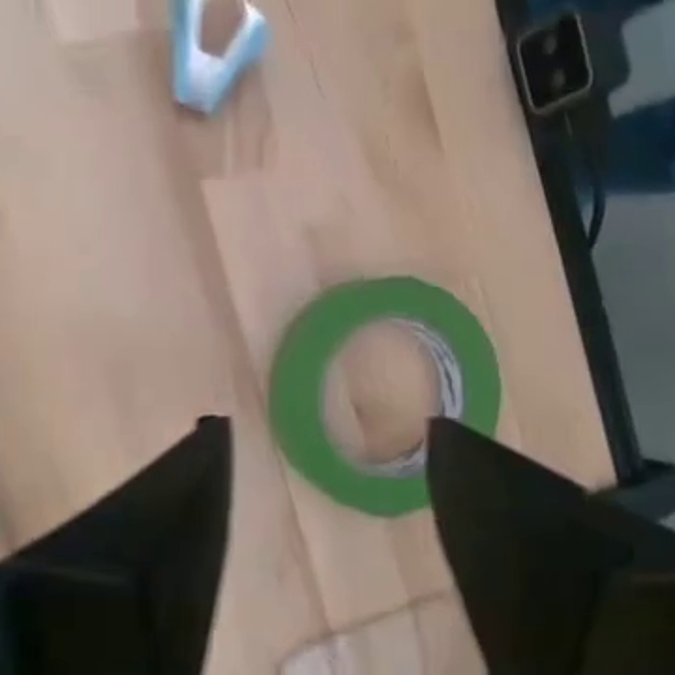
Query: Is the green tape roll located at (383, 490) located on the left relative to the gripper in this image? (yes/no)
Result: no
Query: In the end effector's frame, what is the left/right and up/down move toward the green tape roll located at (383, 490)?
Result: 42 millimeters right and 120 millimeters down
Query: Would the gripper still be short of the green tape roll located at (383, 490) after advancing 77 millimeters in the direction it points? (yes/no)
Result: yes
